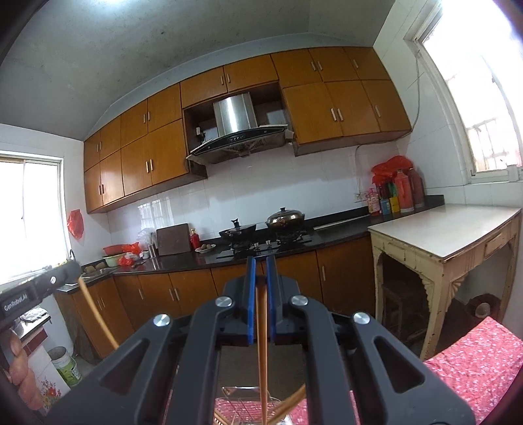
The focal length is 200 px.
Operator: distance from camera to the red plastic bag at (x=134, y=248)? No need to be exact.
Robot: approx. 190 centimeters
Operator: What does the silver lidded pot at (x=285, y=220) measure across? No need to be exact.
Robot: approx. 17 centimeters
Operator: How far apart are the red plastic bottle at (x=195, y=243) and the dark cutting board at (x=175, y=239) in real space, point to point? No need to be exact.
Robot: approx. 25 centimeters
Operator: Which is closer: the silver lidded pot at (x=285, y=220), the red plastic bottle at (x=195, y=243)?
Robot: the silver lidded pot
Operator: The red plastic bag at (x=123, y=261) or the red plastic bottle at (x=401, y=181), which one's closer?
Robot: the red plastic bottle
